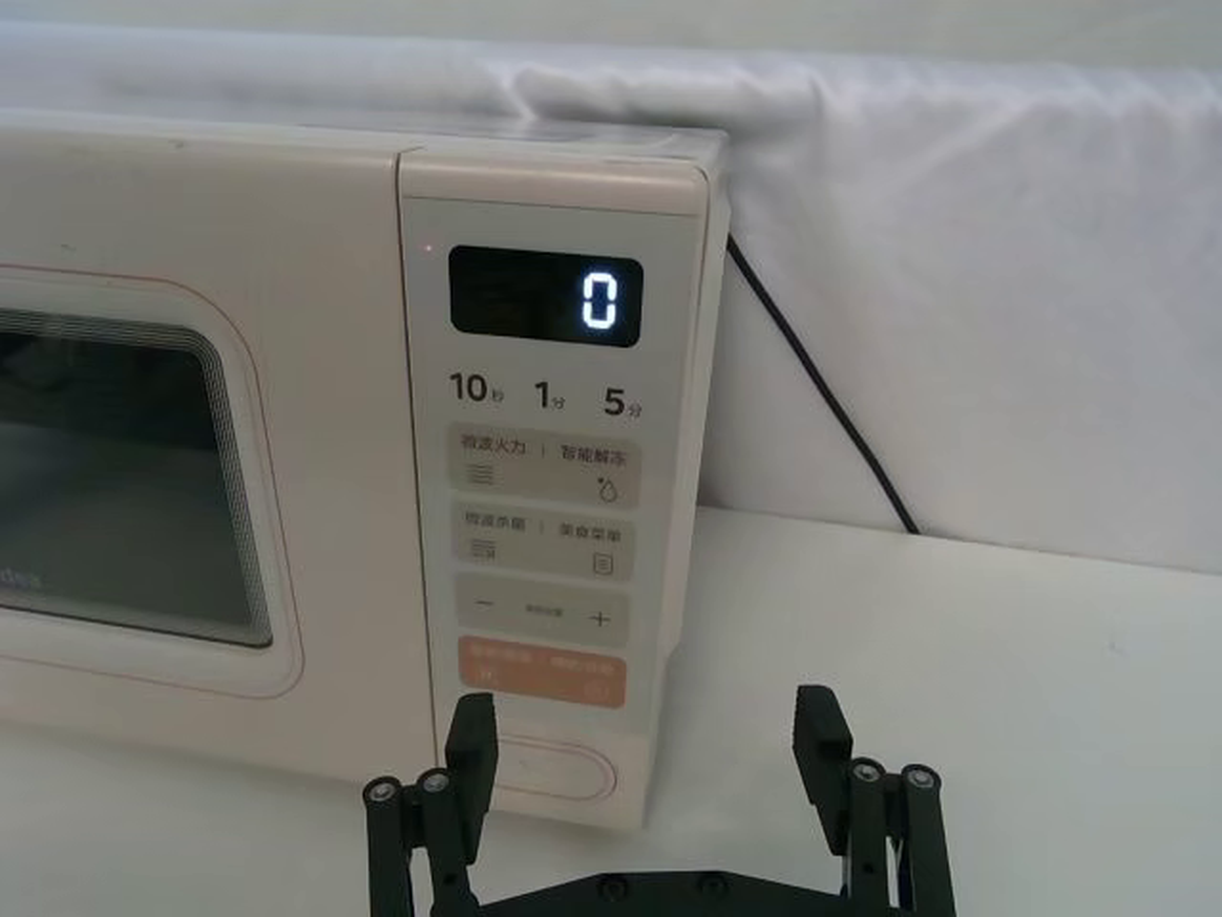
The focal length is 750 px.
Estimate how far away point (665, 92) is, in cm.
42.6
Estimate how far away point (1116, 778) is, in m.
0.34
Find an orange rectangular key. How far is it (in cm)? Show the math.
Position in the image: (541, 677)
Endpoints: (459, 659), (626, 684)
Span in pixels = sqrt((626 - 459)^2 + (684 - 659)^2) = 169 px
True span: about 6.1 cm
Depth = focal length * true span / span in pixels = 750 * 6.1 / 169 = 27.1 cm
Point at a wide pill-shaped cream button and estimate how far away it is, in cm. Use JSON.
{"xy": [554, 770], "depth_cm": 28.9}
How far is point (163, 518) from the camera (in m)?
0.27
